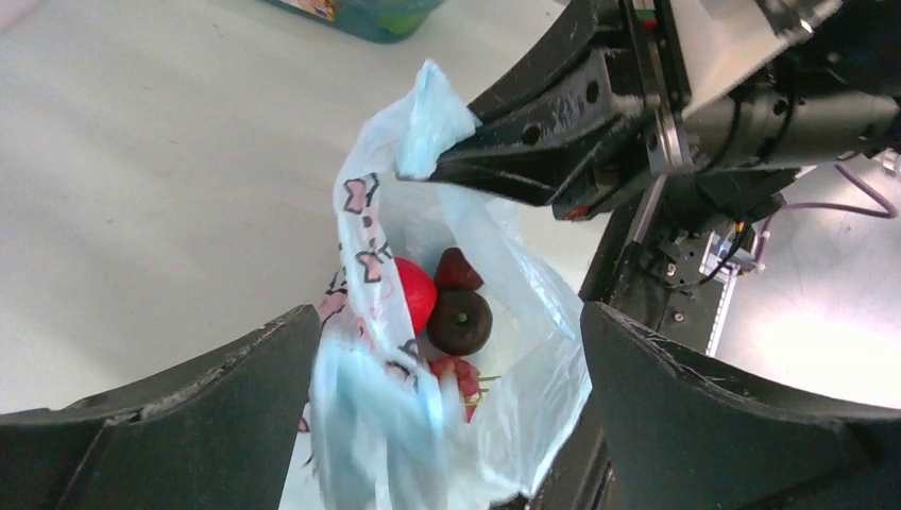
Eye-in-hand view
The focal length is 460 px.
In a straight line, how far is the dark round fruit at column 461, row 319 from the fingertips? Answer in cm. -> I'd put it at 28.3 centimetres.
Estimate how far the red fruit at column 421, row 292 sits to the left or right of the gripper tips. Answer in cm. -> About 2.7 centimetres to the left.
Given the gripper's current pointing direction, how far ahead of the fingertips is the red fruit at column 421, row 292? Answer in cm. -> 16.0 centimetres more.
